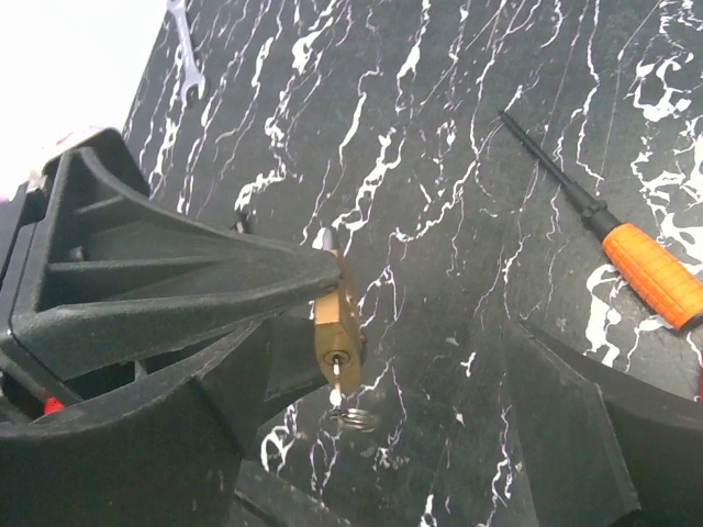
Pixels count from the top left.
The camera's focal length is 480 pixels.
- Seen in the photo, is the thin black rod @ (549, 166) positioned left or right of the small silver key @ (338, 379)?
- right
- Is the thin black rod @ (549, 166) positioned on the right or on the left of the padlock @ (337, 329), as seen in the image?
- right
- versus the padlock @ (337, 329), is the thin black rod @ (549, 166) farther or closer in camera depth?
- farther
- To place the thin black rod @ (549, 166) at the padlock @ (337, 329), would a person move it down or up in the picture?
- down
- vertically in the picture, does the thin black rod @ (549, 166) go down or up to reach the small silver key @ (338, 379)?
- down
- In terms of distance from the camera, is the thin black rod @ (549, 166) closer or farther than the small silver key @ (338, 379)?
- farther
